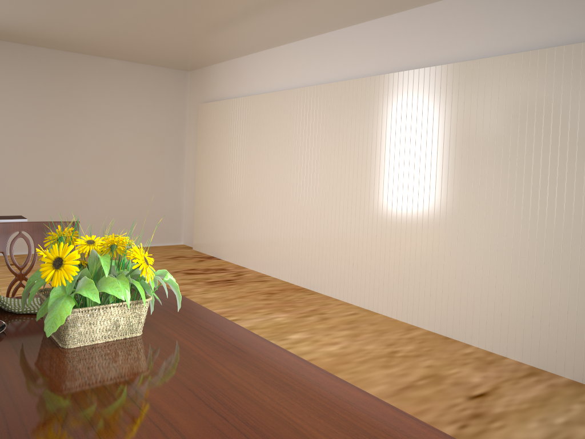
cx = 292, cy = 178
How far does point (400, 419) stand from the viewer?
31.3 inches

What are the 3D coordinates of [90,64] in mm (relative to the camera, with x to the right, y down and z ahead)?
(-2535, -1433, 6340)

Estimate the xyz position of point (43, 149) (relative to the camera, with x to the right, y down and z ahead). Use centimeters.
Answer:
(-298, -35, 606)

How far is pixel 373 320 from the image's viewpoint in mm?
3915

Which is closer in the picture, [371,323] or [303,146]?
[371,323]

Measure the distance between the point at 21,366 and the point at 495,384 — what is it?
8.54ft

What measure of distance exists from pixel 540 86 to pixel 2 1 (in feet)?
13.9

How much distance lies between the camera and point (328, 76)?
4.78 metres

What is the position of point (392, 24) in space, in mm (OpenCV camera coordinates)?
(822, -1275, 4162)

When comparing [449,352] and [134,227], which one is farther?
[134,227]

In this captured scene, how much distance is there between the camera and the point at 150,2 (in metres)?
4.13

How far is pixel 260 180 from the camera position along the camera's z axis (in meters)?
5.52

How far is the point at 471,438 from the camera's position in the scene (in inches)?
87.5

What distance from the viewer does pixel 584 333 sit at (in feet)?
9.42

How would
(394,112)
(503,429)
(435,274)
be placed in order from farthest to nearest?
1. (394,112)
2. (435,274)
3. (503,429)

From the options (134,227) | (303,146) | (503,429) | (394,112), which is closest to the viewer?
(503,429)

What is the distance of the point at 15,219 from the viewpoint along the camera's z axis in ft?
9.03

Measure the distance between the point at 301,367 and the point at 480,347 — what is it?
281cm

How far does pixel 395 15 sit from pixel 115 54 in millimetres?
3677

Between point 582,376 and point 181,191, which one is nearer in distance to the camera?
point 582,376

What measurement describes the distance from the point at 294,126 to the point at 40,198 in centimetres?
329

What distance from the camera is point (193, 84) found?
23.1 feet

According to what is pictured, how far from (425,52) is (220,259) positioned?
3.53 meters
